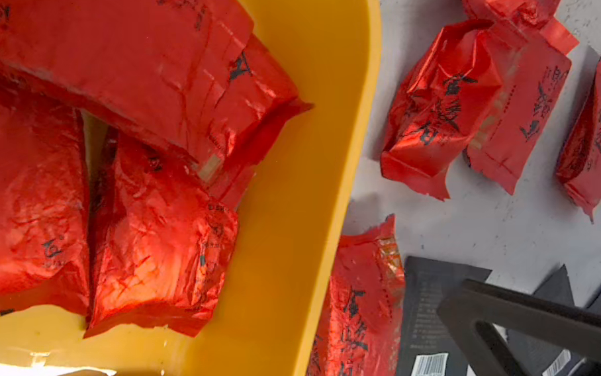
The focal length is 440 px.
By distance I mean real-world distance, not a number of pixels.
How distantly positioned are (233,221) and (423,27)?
169 millimetres

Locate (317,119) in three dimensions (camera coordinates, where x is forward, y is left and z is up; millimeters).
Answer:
(178, -5, 24)

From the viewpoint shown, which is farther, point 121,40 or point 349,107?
point 349,107

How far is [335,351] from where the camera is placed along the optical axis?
9.18 inches

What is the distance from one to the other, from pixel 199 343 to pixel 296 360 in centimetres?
5.7

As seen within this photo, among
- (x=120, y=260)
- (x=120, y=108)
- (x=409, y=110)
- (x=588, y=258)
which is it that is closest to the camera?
(x=120, y=108)

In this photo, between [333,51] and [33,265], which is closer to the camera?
[33,265]

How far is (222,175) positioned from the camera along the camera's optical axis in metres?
0.161

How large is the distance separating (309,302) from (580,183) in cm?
29.3

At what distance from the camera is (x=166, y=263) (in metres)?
0.165

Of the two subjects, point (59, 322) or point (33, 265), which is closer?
point (33, 265)

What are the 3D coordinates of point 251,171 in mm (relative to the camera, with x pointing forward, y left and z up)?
(162, 19, 5)

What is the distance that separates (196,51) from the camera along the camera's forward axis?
14.2cm

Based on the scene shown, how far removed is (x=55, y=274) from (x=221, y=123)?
0.257 feet

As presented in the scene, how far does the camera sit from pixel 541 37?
328mm

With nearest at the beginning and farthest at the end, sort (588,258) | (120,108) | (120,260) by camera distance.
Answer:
(120,108) → (120,260) → (588,258)

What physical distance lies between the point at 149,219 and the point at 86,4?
0.072m

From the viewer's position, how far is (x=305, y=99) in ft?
0.600

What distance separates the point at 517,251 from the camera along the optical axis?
367 mm

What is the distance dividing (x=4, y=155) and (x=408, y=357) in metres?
0.260

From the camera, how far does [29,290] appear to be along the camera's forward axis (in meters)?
0.142

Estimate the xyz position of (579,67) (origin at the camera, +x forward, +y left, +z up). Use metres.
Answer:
(0.389, -0.198, 0.082)

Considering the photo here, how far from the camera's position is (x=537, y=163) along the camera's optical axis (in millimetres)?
369
